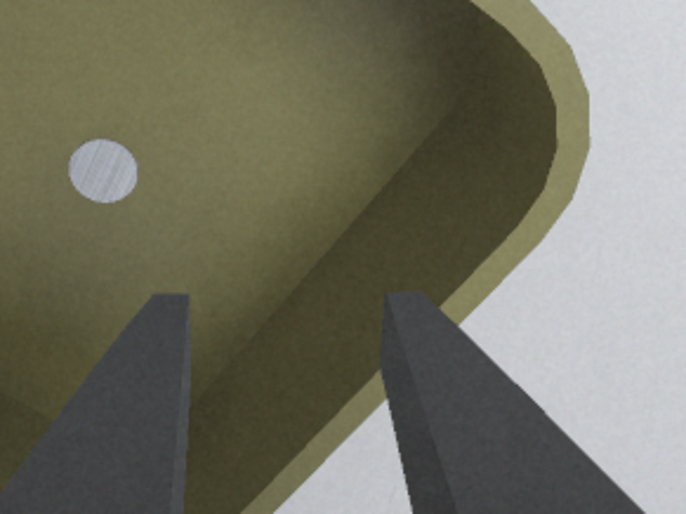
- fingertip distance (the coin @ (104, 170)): 11 cm
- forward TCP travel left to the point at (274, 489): 3 cm
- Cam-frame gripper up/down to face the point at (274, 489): Down
